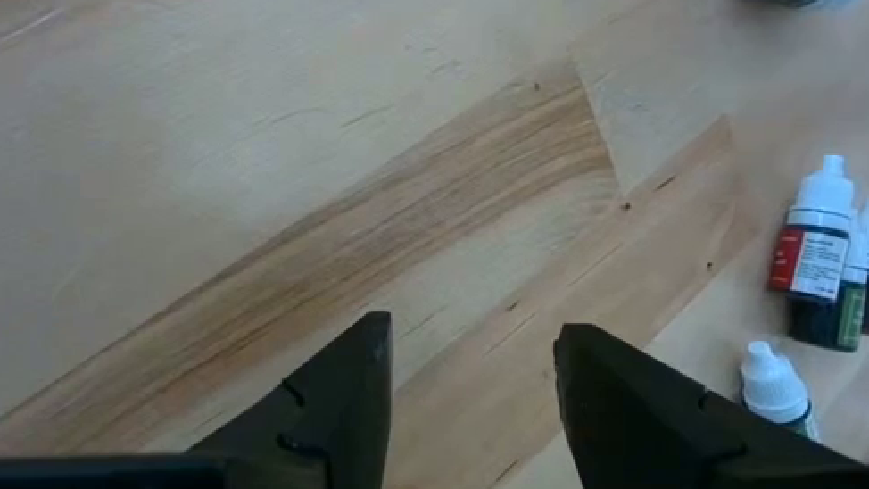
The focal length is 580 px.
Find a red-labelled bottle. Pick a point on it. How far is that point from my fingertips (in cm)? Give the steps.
Where the fingertips would meet: pixel (481, 340), depth ≈ 11.0 cm
Red-labelled bottle: pixel (809, 257), depth ≈ 18.0 cm
Ahead = object depth - fingertip depth = 18.0 - 11.0 = 7.0 cm
Right of the fingertips ≈ 11.0 cm
Down from the fingertips ≈ -1.3 cm
Total distance = √(ahead² + right² + down²) = √(7.0² + 11.0² + (-1.3)²) = 13.1 cm
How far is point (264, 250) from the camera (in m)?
0.11
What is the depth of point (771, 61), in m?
0.18
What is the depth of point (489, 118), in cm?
13.1
